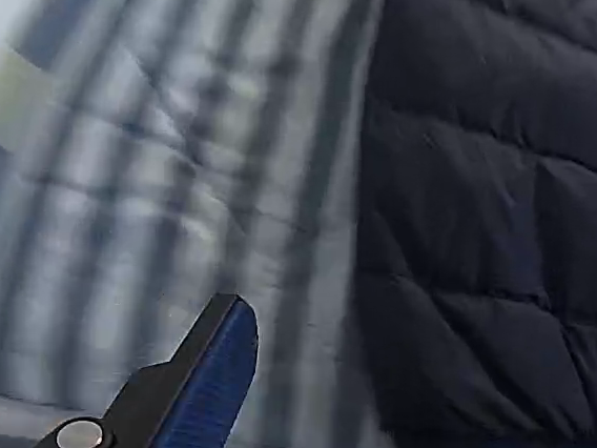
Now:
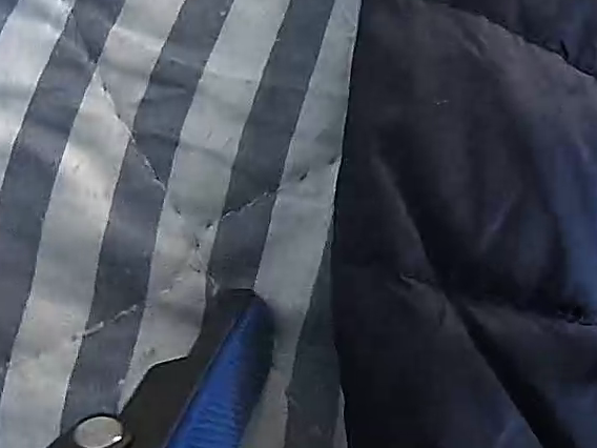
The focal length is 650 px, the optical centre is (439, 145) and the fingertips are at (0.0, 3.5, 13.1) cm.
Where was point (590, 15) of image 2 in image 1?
[510, 106]
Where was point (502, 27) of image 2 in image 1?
[447, 123]
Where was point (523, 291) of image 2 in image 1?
[470, 282]
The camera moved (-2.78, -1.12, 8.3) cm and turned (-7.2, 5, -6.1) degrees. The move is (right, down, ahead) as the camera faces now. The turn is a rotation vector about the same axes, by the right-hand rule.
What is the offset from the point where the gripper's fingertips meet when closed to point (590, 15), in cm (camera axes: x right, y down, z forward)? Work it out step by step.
Same point in image 1: (510, 106)
Lens distortion: small
Without the rotation = (510, 106) rotated by (7.2, -5, 6.1) degrees = (462, 28)
Disparity in x = 462 - 590 = -128 px
Pixels from centre = 462 - 439 = 23 px
Depth = (focal length * move right - pixels from centre * move ahead) / disparity = (650 * (-2.78) - 23 * 8.3) / (-128) = (-1807 - 190.9) / (-128) = -1997.9 / (-128) = 15.6 cm
Right of the camera = (x - centre x) * depth / focal length = (590 - 439) * 15.6 / 650 = 3.6 cm
Down from the camera = (y - centre y) * depth / focal length = (15 - 145) * 15.6 / 650 = -3.1 cm
Offset = (right, down, depth) - fingertips = (3.6, -3.1, 15.6) - (0.0, 3.5, 13.1) = (3.6, -6.6, 2.5) cm
Would the fingertips close on that exact spot? no
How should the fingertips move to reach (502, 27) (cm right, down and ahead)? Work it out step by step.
Same point in image 1: (447, 123)
Lens distortion: small
Without the rotation = (447, 123) rotated by (7.2, -5, 6.1) degrees = (397, 38)
Disparity in x = 397 - 502 = -105 px
Pixels from centre = 397 - 439 = -42 px
Depth = (focal length * move right - pixels from centre * move ahead) / disparity = (650 * (-2.78) - (-42) * 8.3) / (-105) = (-1807 - (-348.6)) / (-105) = -1458.4 / (-105) = 13.9 cm
Right of the camera = (x - centre x) * depth / focal length = (502 - 439) * 13.9 / 650 = 1.3 cm
Down from the camera = (y - centre y) * depth / focal length = (27 - 145) * 13.9 / 650 = -2.5 cm
Offset = (right, down, depth) - fingertips = (1.3, -2.5, 13.9) - (0.0, 3.5, 13.1) = (1.3, -6.0, 0.8) cm
Would the fingertips close on that exact spot? no
